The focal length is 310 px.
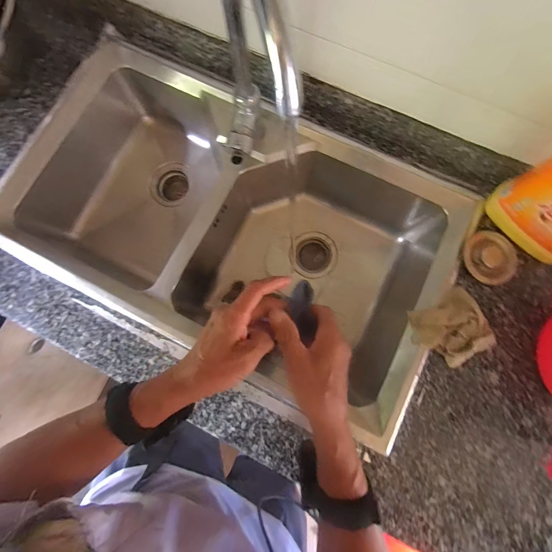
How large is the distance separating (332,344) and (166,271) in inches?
12.54

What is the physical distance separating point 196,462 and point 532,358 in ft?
1.94

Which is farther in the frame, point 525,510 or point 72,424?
point 525,510

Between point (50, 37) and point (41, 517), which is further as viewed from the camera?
point (50, 37)

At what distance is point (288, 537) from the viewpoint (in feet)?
1.61

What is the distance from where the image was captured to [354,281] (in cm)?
69.3

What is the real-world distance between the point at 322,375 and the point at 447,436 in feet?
0.91

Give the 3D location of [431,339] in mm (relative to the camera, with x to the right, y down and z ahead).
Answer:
(238, 96, 476)

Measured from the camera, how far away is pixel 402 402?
47.3 cm

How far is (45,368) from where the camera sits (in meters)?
0.75

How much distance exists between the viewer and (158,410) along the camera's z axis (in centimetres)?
31.0

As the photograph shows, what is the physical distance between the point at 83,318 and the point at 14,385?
35.9 cm

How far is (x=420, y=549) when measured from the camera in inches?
17.44

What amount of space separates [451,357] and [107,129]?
30.52 inches

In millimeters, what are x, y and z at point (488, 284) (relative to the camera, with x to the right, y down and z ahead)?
(347, 13, 505)

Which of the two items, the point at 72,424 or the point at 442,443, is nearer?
the point at 72,424

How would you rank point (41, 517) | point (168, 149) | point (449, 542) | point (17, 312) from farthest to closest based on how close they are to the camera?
1. point (168, 149)
2. point (17, 312)
3. point (449, 542)
4. point (41, 517)

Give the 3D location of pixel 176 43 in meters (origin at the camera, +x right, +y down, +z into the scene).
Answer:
(-0.181, -0.427, 0.536)

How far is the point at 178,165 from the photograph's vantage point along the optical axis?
723 millimetres

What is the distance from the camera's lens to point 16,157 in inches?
20.77

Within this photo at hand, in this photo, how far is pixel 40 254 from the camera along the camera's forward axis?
60.7 cm

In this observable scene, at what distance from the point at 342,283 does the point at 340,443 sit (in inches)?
16.46

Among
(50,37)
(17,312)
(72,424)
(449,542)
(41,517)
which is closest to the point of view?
(41,517)
